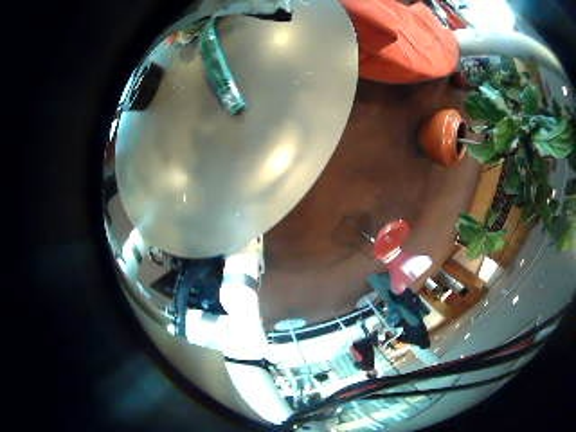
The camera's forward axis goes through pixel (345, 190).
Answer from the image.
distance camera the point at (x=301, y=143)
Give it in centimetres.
26.8 centimetres

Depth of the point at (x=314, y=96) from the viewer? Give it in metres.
0.243 metres

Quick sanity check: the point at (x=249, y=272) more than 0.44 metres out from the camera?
no

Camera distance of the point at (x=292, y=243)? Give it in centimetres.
117.1 centimetres

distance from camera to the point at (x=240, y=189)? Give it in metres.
0.236 metres

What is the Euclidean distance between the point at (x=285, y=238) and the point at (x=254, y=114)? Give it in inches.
45.2 inches

